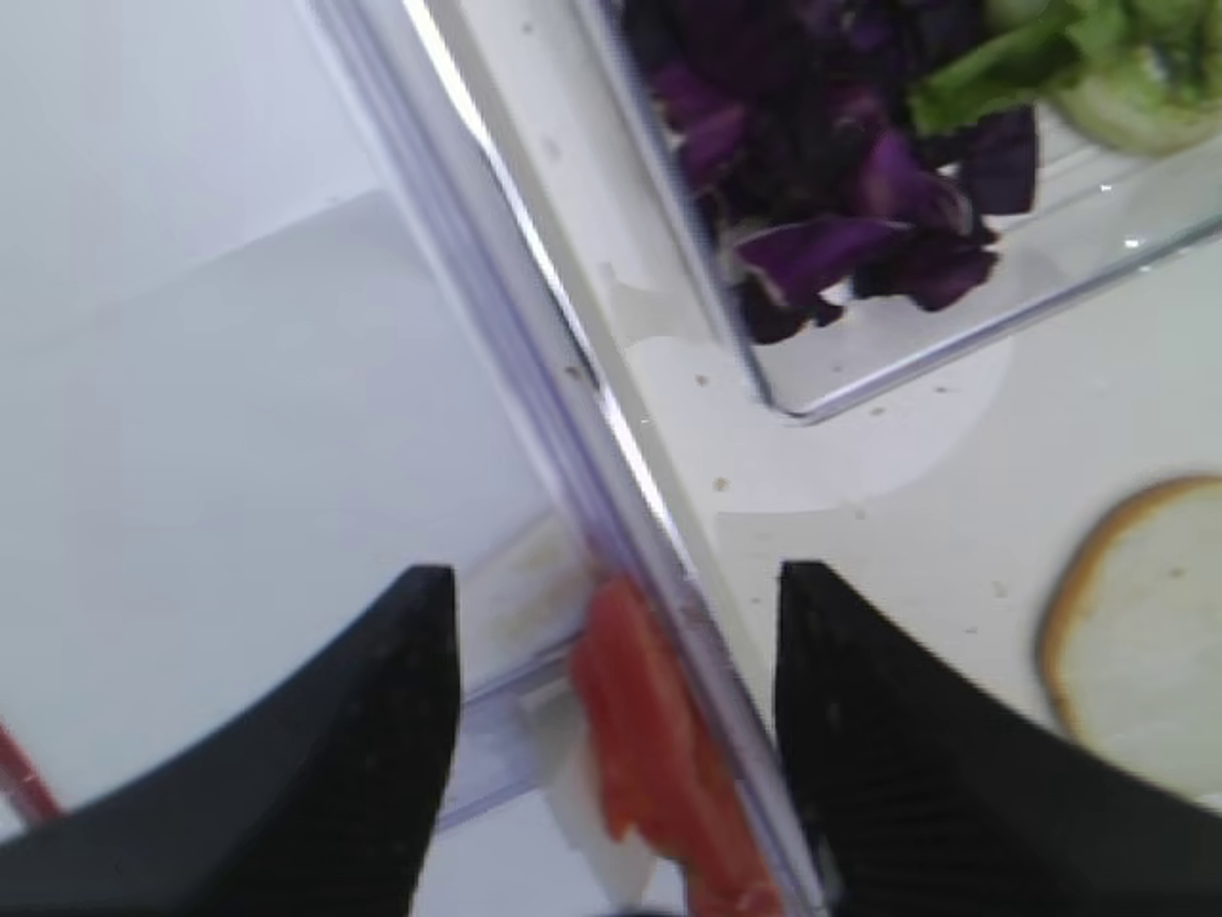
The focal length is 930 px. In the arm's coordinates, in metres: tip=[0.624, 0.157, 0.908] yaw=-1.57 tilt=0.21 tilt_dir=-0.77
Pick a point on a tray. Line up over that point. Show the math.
Tray: at (1114, 214)
Spot straight below the gripper: (543, 420)
Gap right in the image ≈ 0.147 m
Gap up in the image ≈ 0.050 m
Image right, in the arm's axes = (cos(yaw), sin(yaw)) = (cos(-1.57), sin(-1.57)) = (0.001, -1.000)
Image up, in the arm's axes = (-sin(yaw), cos(yaw)) = (1.000, 0.001)
Move = gap right × image right + gap up × image up = 0.147 × (0.001, -1.000) + 0.050 × (1.000, 0.001) = (0.050, -0.147) m
Goal = tip + move = (0.624, 0.157) + (0.050, -0.147) = (0.674, 0.010) m
Distance to move = √(0.050² + (-0.147)²) = 0.155 m
Lined up already (within 0.02 m)? 0.155 ≥ 0.02, so no
